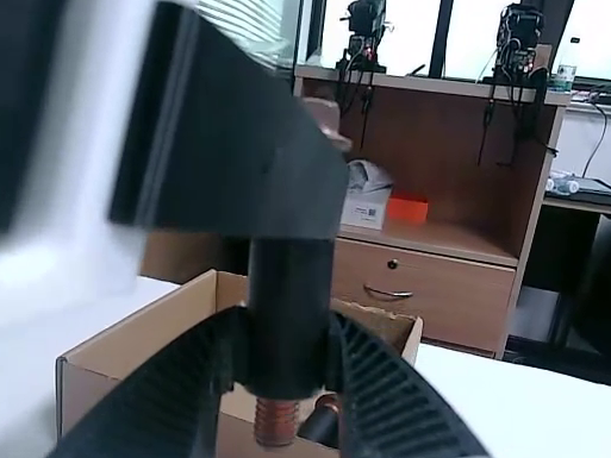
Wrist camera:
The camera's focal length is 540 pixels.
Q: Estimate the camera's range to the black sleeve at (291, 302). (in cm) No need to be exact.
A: around 12 centimetres
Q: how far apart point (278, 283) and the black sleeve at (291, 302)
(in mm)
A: around 5 millimetres
